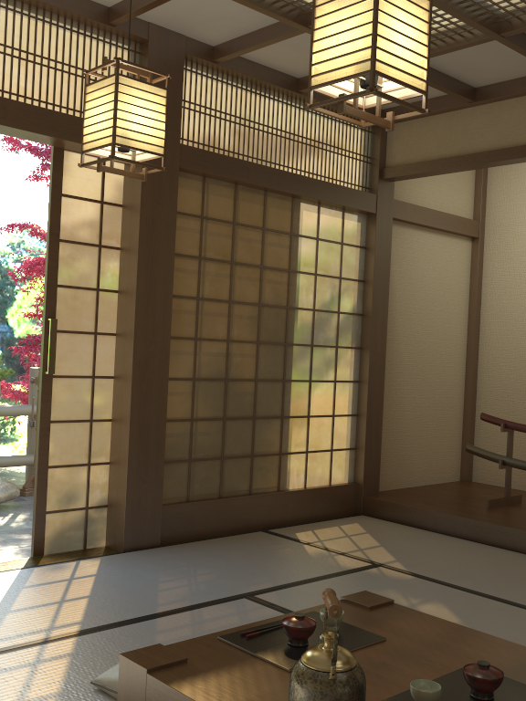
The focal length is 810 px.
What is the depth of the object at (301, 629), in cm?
230.5
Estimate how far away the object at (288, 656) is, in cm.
235.8
